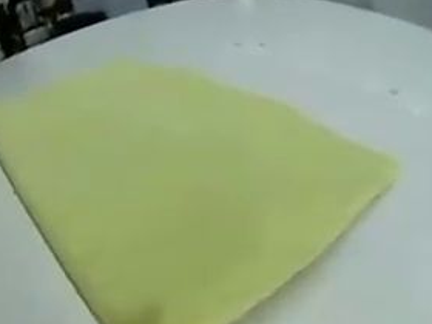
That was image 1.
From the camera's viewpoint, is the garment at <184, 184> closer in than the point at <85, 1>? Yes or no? yes
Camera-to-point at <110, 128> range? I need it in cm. roughly 26.9 centimeters
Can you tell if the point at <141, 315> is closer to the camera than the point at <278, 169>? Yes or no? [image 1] yes
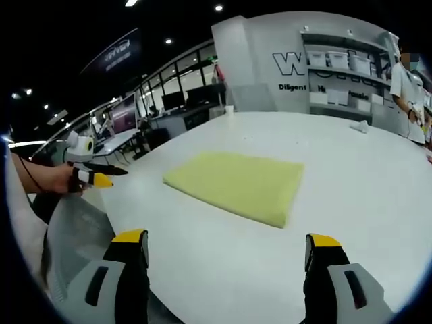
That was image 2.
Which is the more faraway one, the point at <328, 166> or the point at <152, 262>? the point at <328, 166>
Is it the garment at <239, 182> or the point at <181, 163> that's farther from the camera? the point at <181, 163>
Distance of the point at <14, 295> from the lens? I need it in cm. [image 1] roughly 14.1 centimeters
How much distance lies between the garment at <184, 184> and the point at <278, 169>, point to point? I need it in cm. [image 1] roughly 6.3 centimeters
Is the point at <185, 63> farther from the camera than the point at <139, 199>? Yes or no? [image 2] yes
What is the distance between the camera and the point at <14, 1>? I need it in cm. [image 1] roughly 242.7 centimeters
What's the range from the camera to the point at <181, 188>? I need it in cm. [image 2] roughly 37.7 centimeters
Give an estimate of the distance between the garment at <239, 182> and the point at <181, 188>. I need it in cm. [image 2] roughly 15.6 centimeters
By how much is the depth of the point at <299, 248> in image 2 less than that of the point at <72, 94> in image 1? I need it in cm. 16.2 centimeters
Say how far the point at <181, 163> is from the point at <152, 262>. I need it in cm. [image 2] roughly 37.3 centimeters
